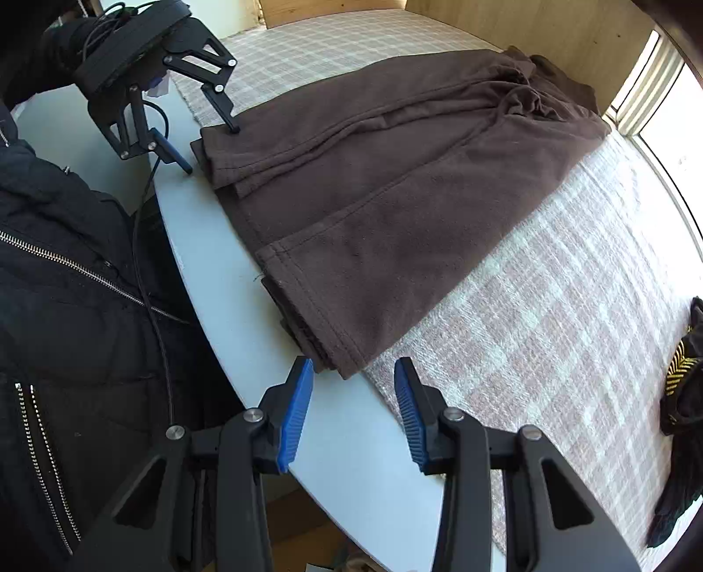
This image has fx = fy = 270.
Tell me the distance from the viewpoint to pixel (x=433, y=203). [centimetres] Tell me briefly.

Measured from the camera, pixel (x=433, y=203) is 18.5 cm away.

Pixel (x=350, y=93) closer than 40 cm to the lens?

yes

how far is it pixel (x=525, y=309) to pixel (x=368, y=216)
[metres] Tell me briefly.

Pixel (x=368, y=216) lies at a distance from pixel (x=525, y=309) of about 0.133 m.

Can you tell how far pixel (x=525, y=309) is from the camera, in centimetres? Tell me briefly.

The distance from the camera to pixel (x=525, y=309) is 16.9 cm.

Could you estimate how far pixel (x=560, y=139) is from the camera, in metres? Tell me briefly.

The camera is separated from pixel (x=560, y=139) by 0.199 m.

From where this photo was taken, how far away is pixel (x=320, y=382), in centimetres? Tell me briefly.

Relative to the camera, pixel (x=320, y=382) sits at a depth of 16.8 cm.

